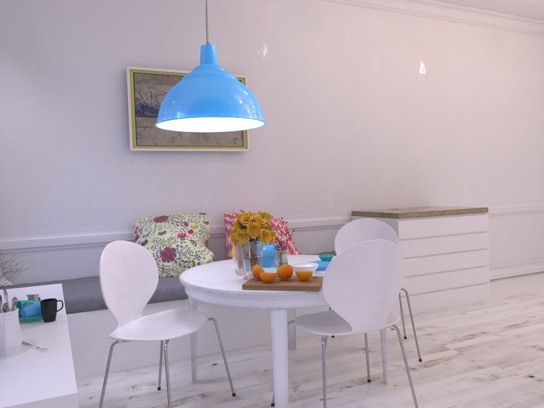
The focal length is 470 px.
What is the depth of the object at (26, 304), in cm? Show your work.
Edges: (15, 307), (40, 307)
Actual size ≈ 9.2 cm
Size in the image = 40 − 15 = 25 px
Depth = focal length × actual size / size in the image = 470 × 9.2 / 25 = 173.0 cm
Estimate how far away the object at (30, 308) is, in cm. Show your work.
Edges: (21, 310), (41, 310)
Actual size ≈ 7.5 cm
Size in the image = 41 − 21 = 20 px
Depth = focal length × actual size / size in the image = 470 × 7.5 / 20 = 176.2 cm
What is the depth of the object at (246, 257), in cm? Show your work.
Edges: (248, 242), (249, 278)
Actual size ≈ 19.3 cm
Size in the image = √((249 − 248)² + (278 − 242)²) = 36 px
Depth = focal length × actual size / size in the image = 470 × 19.3 / 36 = 252.0 cm
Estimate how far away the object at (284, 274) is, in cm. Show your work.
Edges: (252, 274), (313, 271)
Actual size ≈ 27.8 cm
Size in the image = √((313 − 252)² + (274 − 271)²) = 61 px
Depth = focal length × actual size / size in the image = 470 × 27.8 / 61 = 214.2 cm
